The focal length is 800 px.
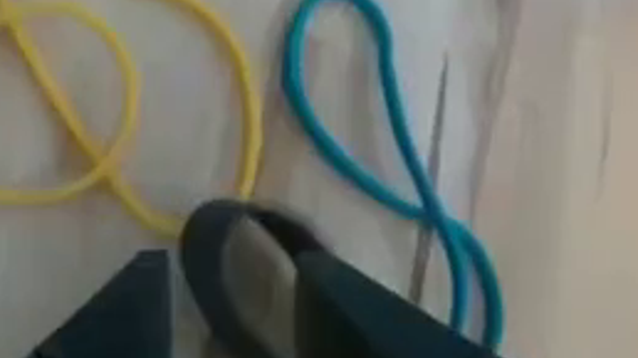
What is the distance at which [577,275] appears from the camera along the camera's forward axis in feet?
0.681

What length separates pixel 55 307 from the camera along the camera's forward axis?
0.421 feet

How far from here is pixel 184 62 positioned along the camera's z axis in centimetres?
15.4

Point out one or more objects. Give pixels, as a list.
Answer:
- black band (238, 248)

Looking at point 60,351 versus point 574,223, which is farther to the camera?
point 574,223

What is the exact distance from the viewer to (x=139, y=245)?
14.0 centimetres

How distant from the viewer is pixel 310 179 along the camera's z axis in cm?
16.6

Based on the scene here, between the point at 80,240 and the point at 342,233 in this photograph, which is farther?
the point at 342,233

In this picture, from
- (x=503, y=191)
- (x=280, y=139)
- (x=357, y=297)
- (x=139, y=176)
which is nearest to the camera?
(x=357, y=297)

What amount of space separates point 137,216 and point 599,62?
0.146 m

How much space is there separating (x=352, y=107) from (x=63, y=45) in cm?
6.5

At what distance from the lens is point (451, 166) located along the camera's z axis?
0.625 ft

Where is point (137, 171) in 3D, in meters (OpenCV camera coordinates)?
(-0.033, -0.001, 0.143)

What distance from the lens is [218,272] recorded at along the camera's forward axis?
146mm

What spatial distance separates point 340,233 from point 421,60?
0.050m

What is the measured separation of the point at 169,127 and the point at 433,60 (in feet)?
0.240

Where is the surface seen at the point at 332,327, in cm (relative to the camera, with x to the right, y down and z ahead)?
(0.1, 1.6, 9.2)

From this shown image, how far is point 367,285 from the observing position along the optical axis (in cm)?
9.8
